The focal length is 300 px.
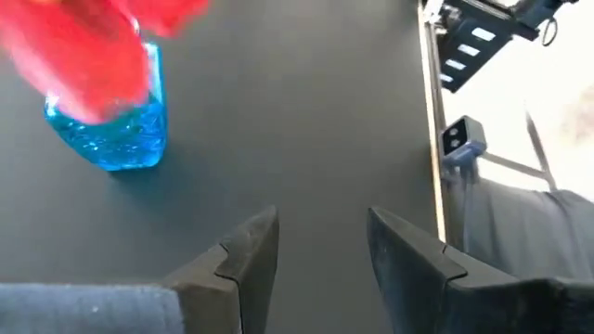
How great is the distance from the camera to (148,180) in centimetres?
26.3

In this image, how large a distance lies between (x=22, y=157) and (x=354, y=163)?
30.6 centimetres

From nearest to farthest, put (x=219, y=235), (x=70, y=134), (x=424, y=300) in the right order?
(x=424, y=300), (x=70, y=134), (x=219, y=235)

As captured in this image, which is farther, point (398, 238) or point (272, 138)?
point (272, 138)

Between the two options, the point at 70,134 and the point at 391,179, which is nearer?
the point at 70,134

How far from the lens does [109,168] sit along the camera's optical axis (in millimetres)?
246

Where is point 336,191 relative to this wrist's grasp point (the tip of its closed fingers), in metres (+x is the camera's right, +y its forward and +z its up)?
(0.029, 0.209, -0.004)

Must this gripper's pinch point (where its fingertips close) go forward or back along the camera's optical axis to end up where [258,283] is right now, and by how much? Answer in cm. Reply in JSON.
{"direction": "back", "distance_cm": 3.9}

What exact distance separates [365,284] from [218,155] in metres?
0.19

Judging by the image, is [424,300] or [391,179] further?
[391,179]

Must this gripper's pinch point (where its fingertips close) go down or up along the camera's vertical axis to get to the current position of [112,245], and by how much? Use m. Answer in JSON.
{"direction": "down", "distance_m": 0.040}

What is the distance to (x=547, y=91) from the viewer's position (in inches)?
95.40

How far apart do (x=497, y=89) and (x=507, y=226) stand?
2108 millimetres

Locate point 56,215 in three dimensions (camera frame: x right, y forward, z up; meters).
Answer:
(-0.186, 0.228, -0.035)

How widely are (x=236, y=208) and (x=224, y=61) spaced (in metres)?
0.19

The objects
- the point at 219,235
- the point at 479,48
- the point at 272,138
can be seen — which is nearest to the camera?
the point at 219,235

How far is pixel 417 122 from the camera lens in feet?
1.37

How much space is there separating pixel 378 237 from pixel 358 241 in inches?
8.40

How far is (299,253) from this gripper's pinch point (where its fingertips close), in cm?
17.3

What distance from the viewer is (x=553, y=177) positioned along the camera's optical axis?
186.0 cm

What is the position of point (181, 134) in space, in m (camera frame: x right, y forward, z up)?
(-0.116, 0.295, 0.034)

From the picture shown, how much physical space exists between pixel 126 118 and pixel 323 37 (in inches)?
13.45

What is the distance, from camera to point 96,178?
9.88 inches

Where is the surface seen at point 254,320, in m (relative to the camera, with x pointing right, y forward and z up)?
(-0.010, 0.068, -0.035)

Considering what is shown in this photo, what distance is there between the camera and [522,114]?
2.12 metres

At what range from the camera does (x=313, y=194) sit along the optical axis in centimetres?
30.8

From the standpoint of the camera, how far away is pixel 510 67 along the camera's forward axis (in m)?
2.43
